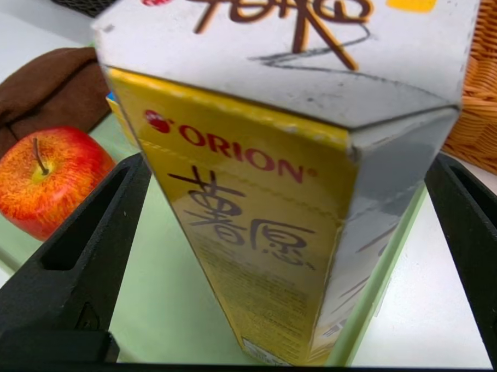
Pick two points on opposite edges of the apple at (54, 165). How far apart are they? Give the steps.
Actual size ≈ 7.1 cm
Edge pixels: (6, 217), (84, 133)
Apparent size = √((84 - 6)² + (217 - 133)²) = 115 px
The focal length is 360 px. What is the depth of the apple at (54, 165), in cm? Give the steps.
Distance from the camera = focal length · actual size / apparent size = 360 · 7.1 / 115 = 22.2 cm
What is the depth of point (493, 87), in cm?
33.0
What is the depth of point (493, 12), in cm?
33.0
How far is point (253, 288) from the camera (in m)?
0.101
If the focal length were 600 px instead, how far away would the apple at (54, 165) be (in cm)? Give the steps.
Distance from the camera = focal length · actual size / apparent size = 600 · 7.1 / 115 = 37.0 cm
